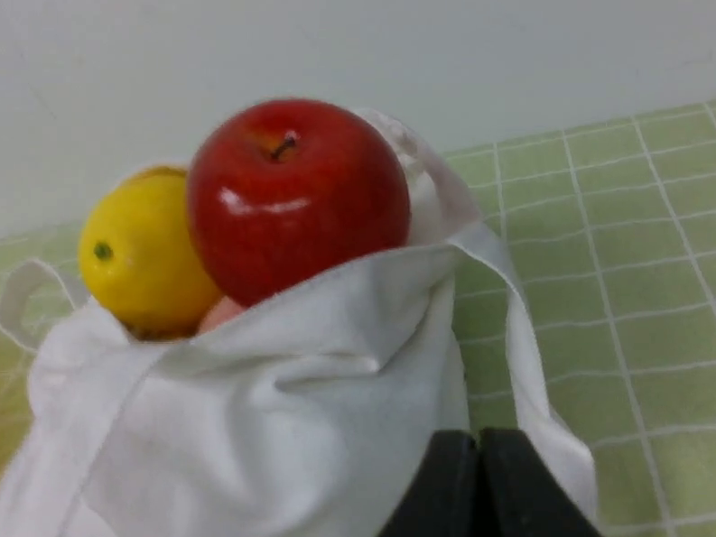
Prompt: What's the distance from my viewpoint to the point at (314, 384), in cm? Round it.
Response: About 28 centimeters

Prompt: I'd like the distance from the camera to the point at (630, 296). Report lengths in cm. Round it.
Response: About 39 centimeters

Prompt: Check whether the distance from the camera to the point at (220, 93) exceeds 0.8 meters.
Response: No

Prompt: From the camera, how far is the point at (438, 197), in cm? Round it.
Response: About 34 centimeters

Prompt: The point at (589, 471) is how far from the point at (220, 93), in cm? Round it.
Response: About 35 centimeters

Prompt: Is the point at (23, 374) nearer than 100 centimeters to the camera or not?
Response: Yes

